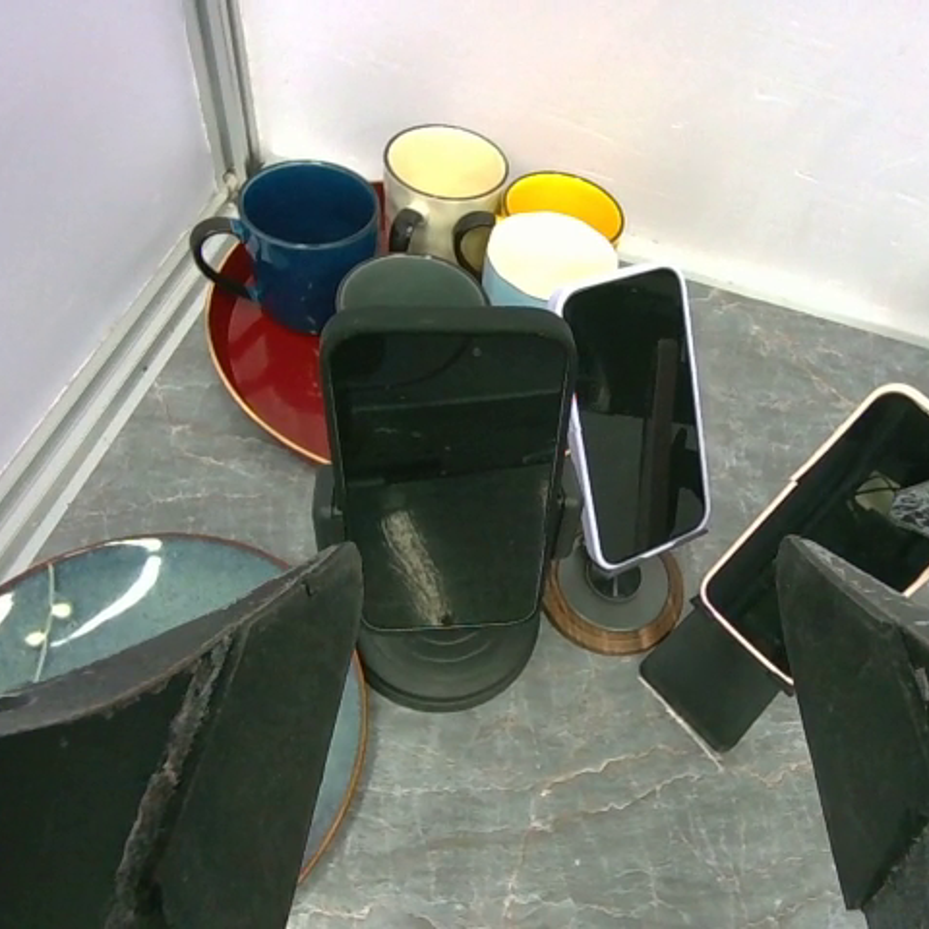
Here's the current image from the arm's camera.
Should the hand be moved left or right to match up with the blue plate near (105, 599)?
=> Hmm, left.
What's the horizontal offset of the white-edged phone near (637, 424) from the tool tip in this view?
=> I'd say 3.2 centimeters to the right.
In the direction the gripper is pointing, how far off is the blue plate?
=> 11.8 centimeters from the fingertips.
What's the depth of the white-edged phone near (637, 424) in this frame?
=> It's about 38.6 centimeters away.
